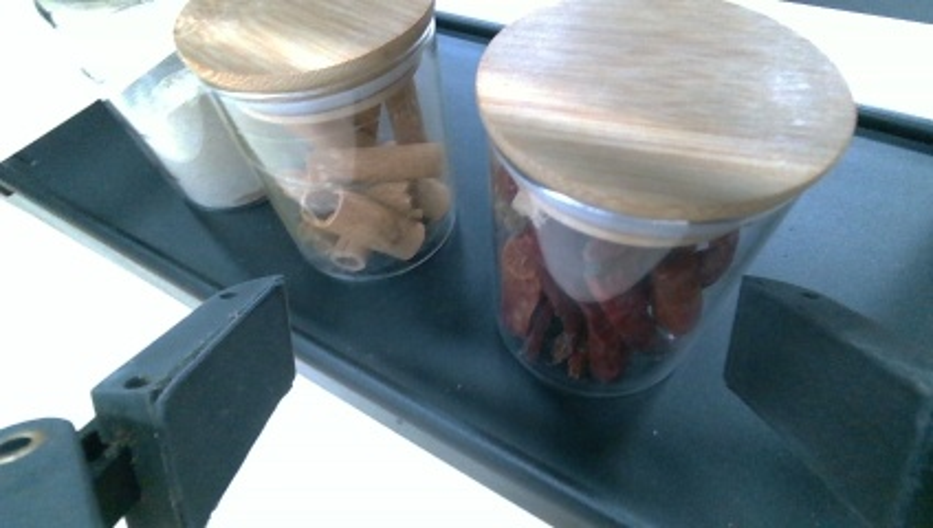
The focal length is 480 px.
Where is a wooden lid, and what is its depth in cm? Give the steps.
Pixel: (665, 106)
Opposite edges: (480, 111), (854, 111)
Apparent size = 854 - 480 = 374 px
True size ≈ 6.5 cm
Depth = focal length × true size / apparent size = 480 × 6.5 / 374 = 8.3 cm
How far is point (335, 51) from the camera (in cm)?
10.7
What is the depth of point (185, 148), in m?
0.170
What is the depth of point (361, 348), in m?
0.158
